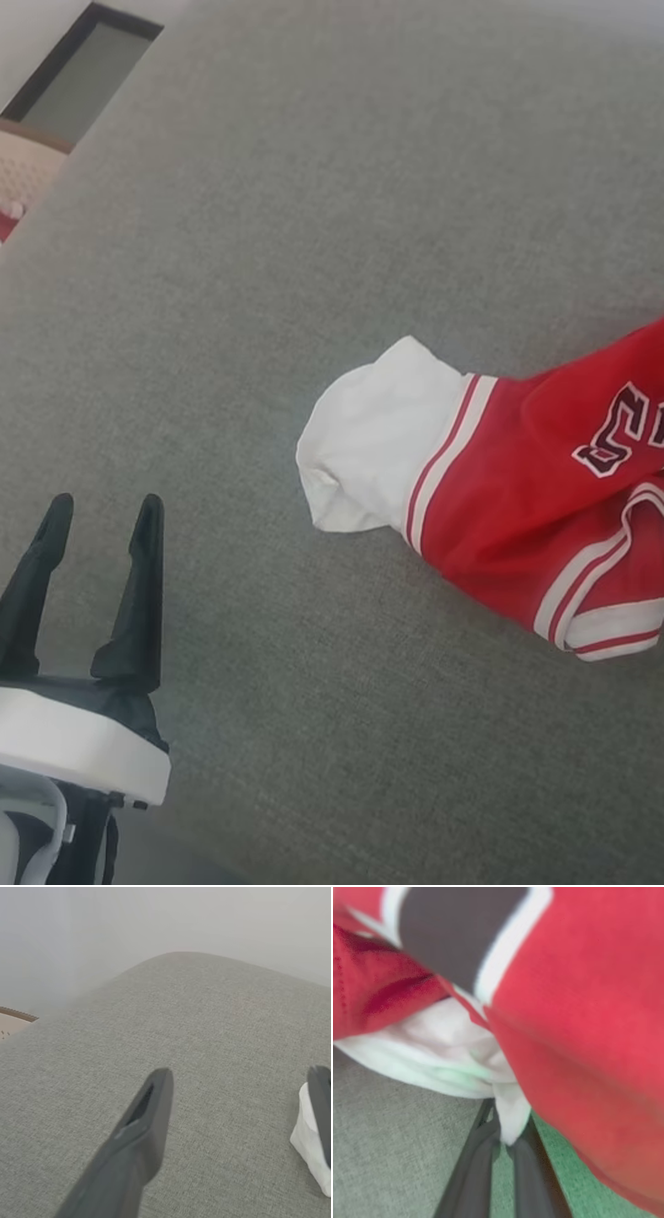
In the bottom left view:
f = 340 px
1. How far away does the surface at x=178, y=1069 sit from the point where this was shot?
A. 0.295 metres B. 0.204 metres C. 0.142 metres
A
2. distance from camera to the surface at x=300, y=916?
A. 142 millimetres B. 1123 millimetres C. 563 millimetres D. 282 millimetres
C
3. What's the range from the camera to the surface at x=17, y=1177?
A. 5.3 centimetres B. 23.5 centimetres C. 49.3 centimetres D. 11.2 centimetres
B
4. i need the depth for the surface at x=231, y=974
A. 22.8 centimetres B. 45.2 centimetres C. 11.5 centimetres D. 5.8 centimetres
B
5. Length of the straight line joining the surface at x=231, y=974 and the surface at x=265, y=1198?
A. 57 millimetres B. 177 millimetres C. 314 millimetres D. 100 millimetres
C
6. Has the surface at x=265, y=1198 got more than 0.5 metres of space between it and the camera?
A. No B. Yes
A
